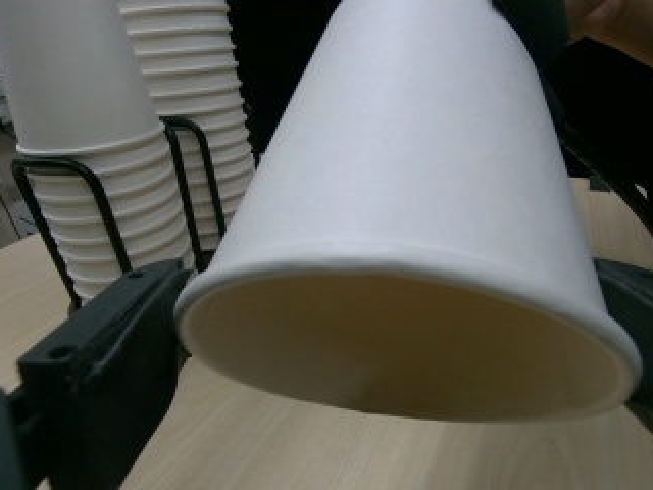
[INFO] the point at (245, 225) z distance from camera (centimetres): 6.8
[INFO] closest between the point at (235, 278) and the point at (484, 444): point at (235, 278)
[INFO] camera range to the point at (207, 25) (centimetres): 32.0
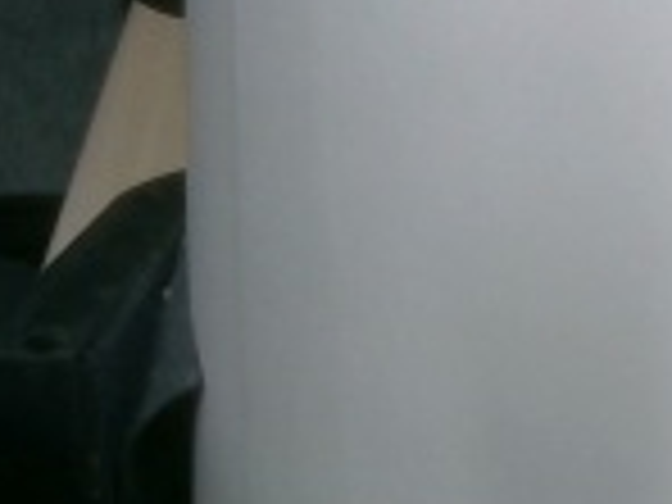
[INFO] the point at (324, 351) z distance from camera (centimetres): 6.7
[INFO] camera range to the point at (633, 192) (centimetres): 6.1
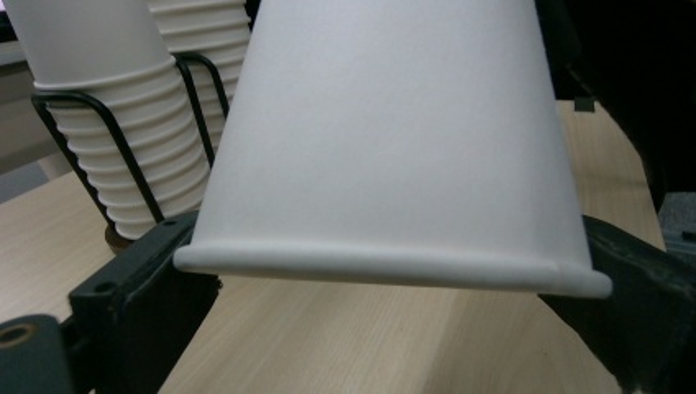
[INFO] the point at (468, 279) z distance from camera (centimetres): 5.2
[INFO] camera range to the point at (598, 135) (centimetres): 35.7
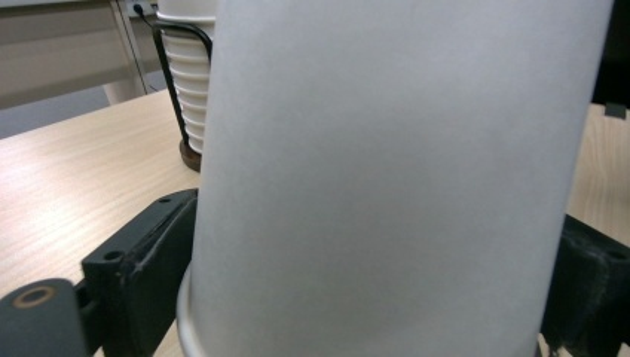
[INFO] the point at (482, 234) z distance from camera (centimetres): 5.2
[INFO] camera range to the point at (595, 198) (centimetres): 26.2
